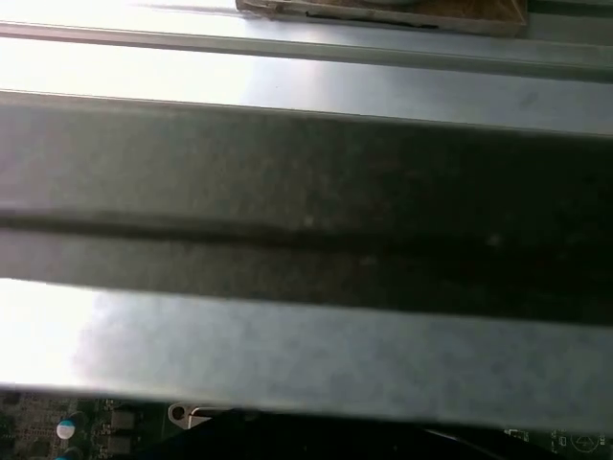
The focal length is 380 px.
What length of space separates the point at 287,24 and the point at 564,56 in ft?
0.51

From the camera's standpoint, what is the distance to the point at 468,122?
20.5 centimetres

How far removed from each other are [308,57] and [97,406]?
20.5cm

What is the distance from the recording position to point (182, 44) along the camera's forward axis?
0.697 feet

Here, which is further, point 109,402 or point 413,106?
point 413,106

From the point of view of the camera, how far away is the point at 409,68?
21.0 cm

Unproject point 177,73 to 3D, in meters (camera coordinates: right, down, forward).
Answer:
(-0.070, -0.089, 0.208)

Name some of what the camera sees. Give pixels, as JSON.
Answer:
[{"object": "grey case wall", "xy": [306, 191]}]

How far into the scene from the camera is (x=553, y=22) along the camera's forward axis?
213 millimetres

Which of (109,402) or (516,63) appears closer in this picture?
(109,402)

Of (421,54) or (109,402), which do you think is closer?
(109,402)

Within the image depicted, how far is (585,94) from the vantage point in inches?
8.16

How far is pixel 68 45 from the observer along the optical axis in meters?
0.21

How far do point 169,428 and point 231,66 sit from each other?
184 millimetres

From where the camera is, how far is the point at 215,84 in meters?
0.21

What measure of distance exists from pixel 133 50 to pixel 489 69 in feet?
0.65

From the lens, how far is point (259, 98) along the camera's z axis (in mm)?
207

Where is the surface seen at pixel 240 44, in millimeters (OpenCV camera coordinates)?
(-35, -106, 211)
